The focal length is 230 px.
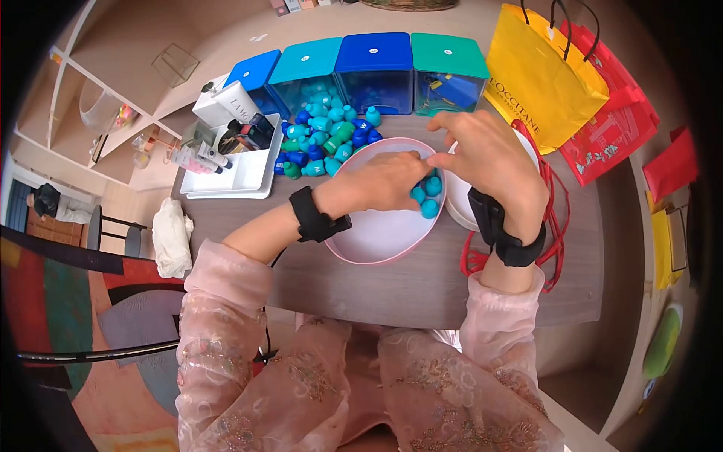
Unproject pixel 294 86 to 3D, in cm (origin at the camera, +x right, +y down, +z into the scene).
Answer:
(-12.7, -32.9, 42.4)

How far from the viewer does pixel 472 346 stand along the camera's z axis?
23.5cm

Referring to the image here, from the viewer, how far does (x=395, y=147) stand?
0.32 m

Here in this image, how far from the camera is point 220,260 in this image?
0.22 metres

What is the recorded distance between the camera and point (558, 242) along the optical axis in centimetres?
27.9

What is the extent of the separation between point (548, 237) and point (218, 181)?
664 mm

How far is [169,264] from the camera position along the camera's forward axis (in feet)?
1.28

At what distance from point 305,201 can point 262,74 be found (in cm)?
31.1

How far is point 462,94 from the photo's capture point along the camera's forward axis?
0.30 metres

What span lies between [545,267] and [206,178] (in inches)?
28.17

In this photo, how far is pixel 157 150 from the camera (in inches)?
50.43

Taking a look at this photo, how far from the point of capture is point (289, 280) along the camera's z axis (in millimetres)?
387

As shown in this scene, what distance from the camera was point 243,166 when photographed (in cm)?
42.6

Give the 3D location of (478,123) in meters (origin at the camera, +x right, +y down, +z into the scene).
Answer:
(0.104, -0.093, 0.154)

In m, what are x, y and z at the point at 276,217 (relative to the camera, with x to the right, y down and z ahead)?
(-0.077, -0.019, 0.228)

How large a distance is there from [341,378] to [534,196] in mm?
297

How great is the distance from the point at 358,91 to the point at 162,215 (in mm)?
524
